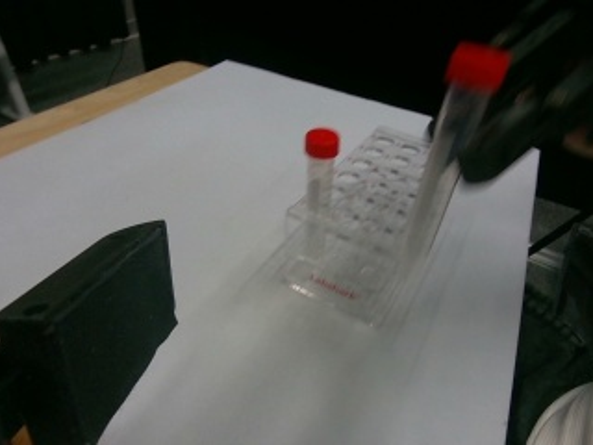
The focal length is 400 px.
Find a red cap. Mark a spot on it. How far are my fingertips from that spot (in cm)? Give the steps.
Where the fingertips would meet: pixel (360, 249), depth ≈ 11.4 cm
Red cap: pixel (480, 62), depth ≈ 15.2 cm
Forward = object depth - fingertip depth = 15.2 - 11.4 = 3.8 cm
Right of the fingertips ≈ 4.9 cm
Down from the fingertips ≈ -6.8 cm
Straight-line distance = √(forward² + right² + down²) = √(3.8² + 4.9² + (-6.8)²) = 9.2 cm
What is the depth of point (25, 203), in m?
0.35
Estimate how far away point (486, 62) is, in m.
0.15
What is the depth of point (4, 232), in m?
0.33
